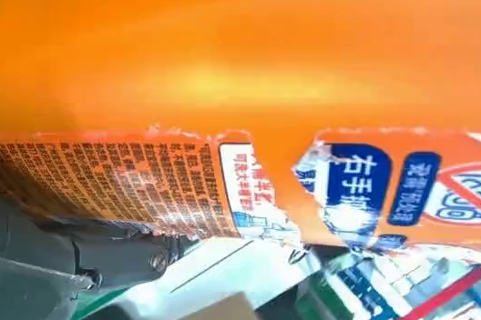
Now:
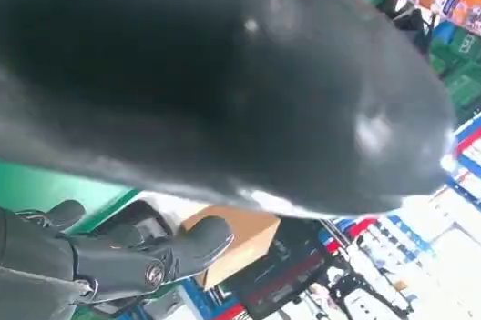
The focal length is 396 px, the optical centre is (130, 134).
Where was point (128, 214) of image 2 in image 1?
out of view
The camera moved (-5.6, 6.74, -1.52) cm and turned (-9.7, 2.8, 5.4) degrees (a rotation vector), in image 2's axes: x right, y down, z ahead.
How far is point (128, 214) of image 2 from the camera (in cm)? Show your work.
In image 1: out of view, so can't triangulate
Depth by eye: about 74.8 cm
